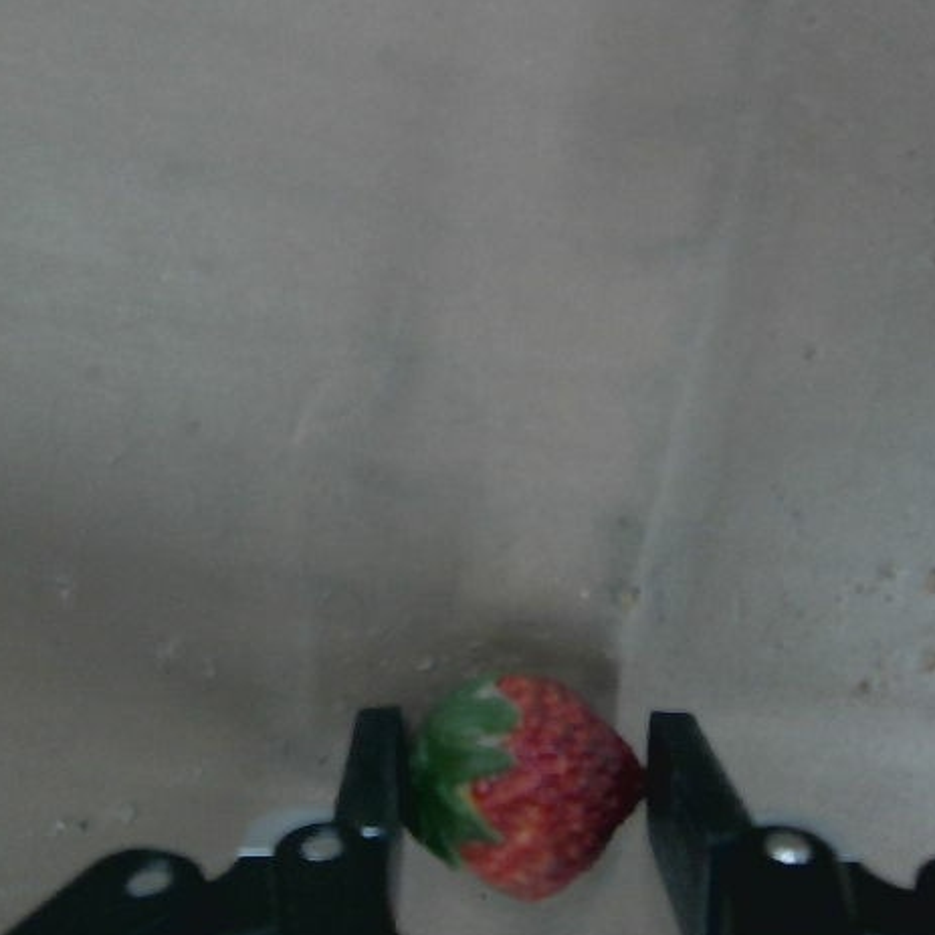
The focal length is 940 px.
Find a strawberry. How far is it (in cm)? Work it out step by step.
Position in the image: (526, 786)
Endpoints: (428, 717), (602, 848)
Apparent size = sqrt((602 - 428)^2 + (848 - 717)^2) = 218 px
Real size: about 3.2 cm
Depth = focal length * real size / apparent size = 940 * 3.2 / 218 = 13.8 cm
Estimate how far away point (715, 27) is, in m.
0.134
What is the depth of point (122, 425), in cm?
14.0
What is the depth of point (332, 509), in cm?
14.5
